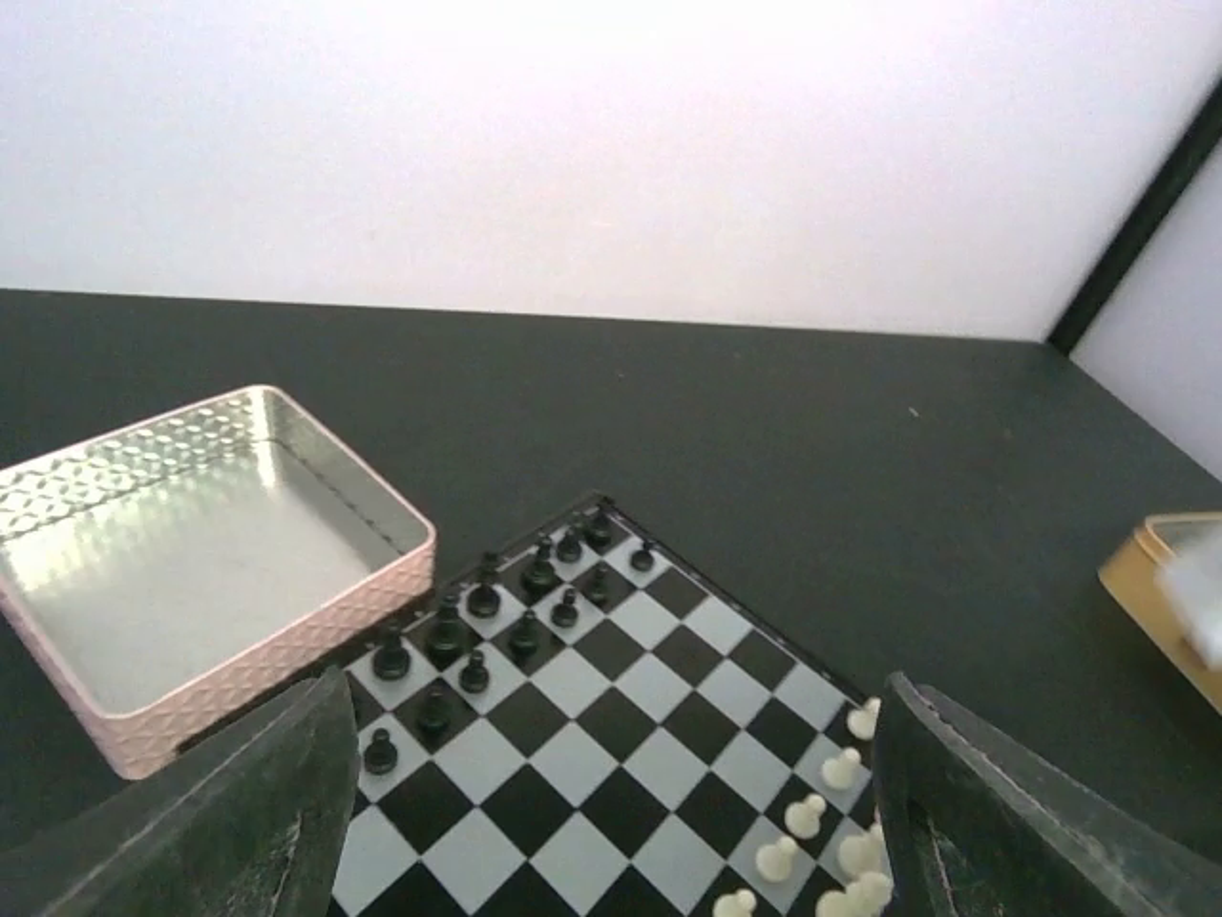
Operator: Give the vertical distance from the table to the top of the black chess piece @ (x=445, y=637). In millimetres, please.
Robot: approx. 29 mm
